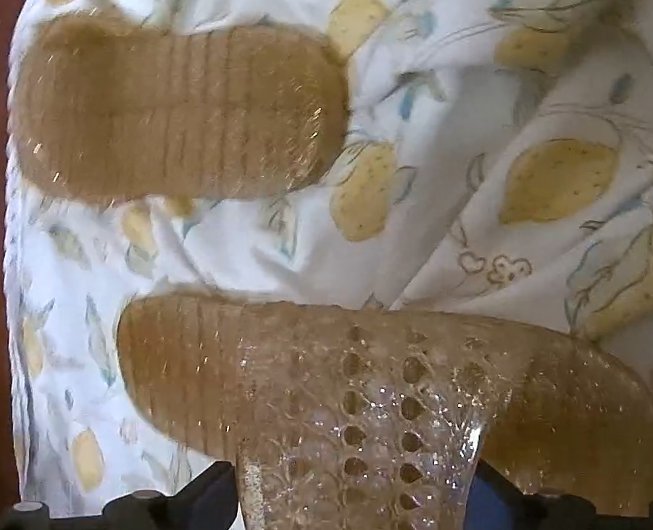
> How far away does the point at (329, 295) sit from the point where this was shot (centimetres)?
19.1 cm
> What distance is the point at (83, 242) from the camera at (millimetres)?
279 mm
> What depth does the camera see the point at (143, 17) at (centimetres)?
21.1 cm
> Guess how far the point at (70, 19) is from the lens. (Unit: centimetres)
21.5 cm
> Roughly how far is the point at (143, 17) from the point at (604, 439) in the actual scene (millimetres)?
237 mm
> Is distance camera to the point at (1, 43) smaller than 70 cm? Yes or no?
yes
